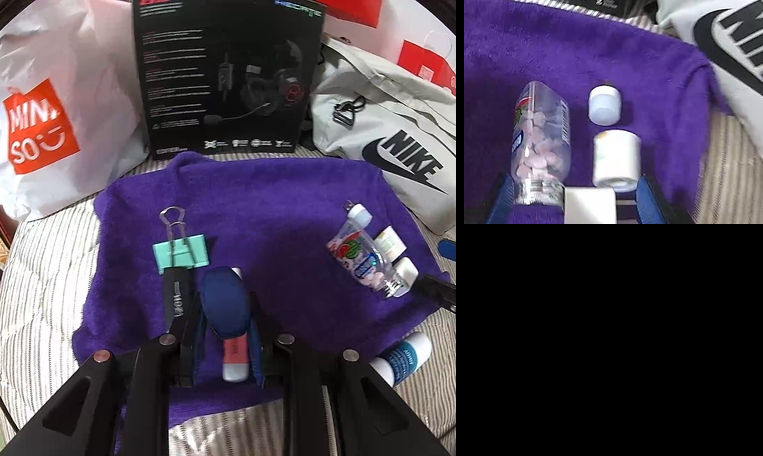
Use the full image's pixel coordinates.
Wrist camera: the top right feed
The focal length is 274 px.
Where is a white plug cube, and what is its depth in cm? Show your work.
Position in the image: (590, 212)
Edge pixels: (563, 212), (616, 212)
Apparent span = 616 - 563 = 53 px
Actual span ≈ 2.9 cm
Distance = focal length · actual span / apparent span = 274 · 2.9 / 53 = 15.0 cm
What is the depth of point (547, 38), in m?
0.254
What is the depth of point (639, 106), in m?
0.218
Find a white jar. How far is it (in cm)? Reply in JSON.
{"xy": [616, 158], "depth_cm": 16.1}
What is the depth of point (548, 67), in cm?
24.1
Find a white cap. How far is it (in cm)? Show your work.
Position in the image: (605, 104)
Edge pixels: (588, 105), (621, 105)
Apparent span = 621 - 588 = 33 px
Actual span ≈ 2.4 cm
Distance = focal length · actual span / apparent span = 274 · 2.4 / 33 = 19.9 cm
